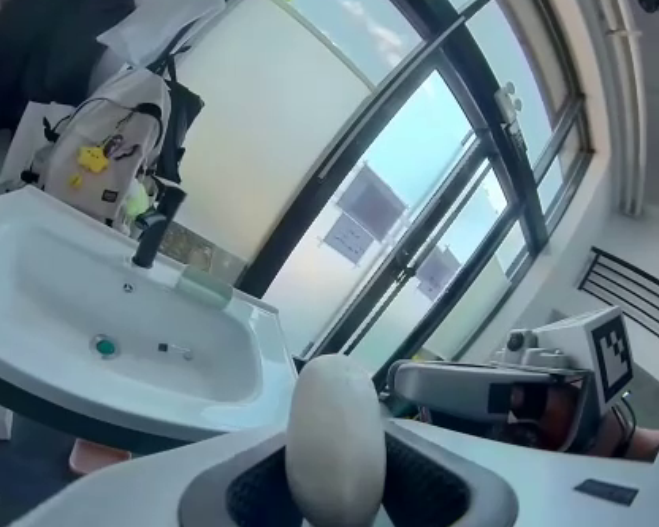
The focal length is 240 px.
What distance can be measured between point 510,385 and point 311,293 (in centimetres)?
149.6

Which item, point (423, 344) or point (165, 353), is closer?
point (165, 353)

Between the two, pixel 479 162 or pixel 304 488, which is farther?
pixel 479 162

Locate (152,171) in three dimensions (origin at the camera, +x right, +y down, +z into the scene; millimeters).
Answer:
(-528, -292, 630)

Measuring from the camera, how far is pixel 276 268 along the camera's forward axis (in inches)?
54.85

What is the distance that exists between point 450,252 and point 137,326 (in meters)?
2.090

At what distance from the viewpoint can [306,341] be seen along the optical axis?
5.607 ft

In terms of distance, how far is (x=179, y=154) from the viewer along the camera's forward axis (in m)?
0.730

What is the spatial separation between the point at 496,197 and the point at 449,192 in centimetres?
70.0

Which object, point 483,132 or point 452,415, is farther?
point 483,132

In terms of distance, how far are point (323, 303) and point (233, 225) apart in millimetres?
779

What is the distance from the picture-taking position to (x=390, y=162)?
145.5cm

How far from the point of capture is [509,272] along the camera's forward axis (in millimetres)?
2532

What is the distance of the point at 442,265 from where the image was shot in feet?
6.333

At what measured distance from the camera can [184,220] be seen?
1151 mm

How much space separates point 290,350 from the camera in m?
1.690

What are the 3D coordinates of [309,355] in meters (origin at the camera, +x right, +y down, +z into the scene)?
(-0.157, 0.700, 1.733)

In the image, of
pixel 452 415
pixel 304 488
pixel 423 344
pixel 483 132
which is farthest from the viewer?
pixel 423 344

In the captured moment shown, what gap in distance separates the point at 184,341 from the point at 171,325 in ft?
0.143

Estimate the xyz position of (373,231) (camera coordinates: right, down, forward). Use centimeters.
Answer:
(28.7, -21.4, 158.2)

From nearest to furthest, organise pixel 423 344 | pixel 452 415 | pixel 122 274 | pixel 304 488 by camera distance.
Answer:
pixel 304 488
pixel 452 415
pixel 122 274
pixel 423 344

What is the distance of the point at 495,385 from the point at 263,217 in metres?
1.320

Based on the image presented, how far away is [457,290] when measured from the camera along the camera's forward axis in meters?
2.070
